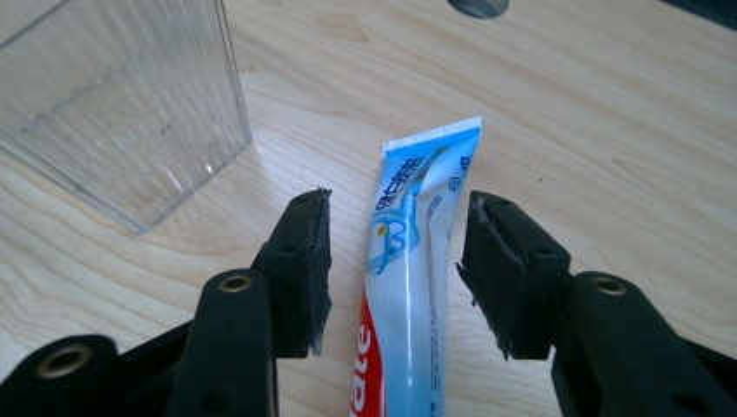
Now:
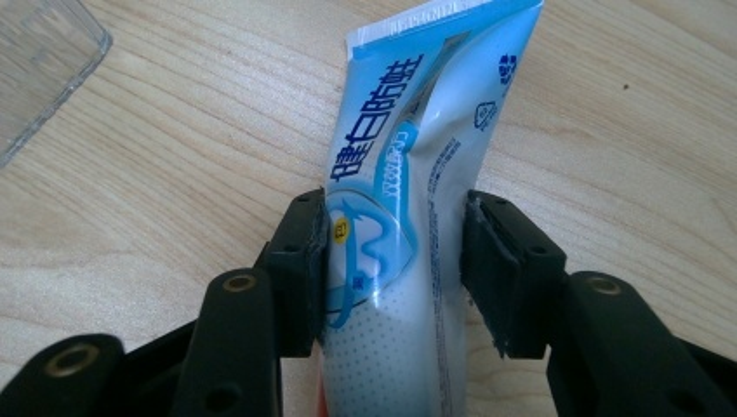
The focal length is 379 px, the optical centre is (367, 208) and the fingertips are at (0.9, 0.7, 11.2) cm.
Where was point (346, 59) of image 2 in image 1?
[381, 157]
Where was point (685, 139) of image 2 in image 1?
[577, 211]
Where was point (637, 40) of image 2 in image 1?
[546, 156]
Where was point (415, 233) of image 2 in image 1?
[418, 232]
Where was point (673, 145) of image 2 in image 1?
[570, 213]
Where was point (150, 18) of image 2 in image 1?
[273, 128]
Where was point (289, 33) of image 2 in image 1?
[348, 141]
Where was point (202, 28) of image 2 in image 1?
[301, 135]
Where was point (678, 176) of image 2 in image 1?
[574, 231]
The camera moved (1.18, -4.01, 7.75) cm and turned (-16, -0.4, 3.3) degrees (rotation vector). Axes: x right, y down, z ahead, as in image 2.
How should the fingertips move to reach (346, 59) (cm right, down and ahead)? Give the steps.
In image 1: (381, 157)
Lens distortion: small
Corrected for the turn = (381, 157) rotated by (16, 0.4, -3.3) degrees = (378, 41)
Shift in x = 378 − 346 = 32 px
Pixels from centre = 378 − 367 = 11 px
Depth = (focal length × move right − pixels from centre × move ahead) / shift = (379 × 1.18 − 11 × 7.75) / 32 = (447.22 − 85.25) / 32 = 361.97 / 32 = 11.3 cm
Right of the camera = (x − centre x) × depth / focal length = (346 − 367) × 11.3 / 379 = -0.6 cm
Down from the camera = (y − centre y) × depth / focal length = (59 − 208) × 11.3 / 379 = -4.4 cm
From the fingertips = (right, down, depth) − fingertips = (-0.6, -4.4, 11.3) − (0.9, 0.7, 11.2) = (-1.5, -5.1, 0.1) cm
Is that point where the fingertips would close? no
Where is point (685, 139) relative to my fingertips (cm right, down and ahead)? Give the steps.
In image 1: (577, 211)
Lens distortion: small
Corrected for the turn = (577, 211) rotated by (16, 0.4, -3.3) degrees = (586, 89)
Shift in x = 586 − 685 = -99 px
Pixels from centre = 586 − 367 = 219 px
Depth = (focal length × move right − pixels from centre × move ahead) / shift = (379 × 1.18 − 219 × 7.75) / (-99) = (447.22 − 1697.25) / (-99) = -1250.03 / (-99) = 12.6 cm
Right of the camera = (x − centre x) × depth / focal length = (685 − 367) × 12.6 / 379 = 10.6 cm
Down from the camera = (y − centre y) × depth / focal length = (139 − 208) × 12.6 / 379 = -2.3 cm
From the fingertips = (right, down, depth) − fingertips = (10.6, -2.3, 12.6) − (0.9, 0.7, 11.2) = (9.7, -3.0, 1.4) cm
Is that point where the fingertips would close? no
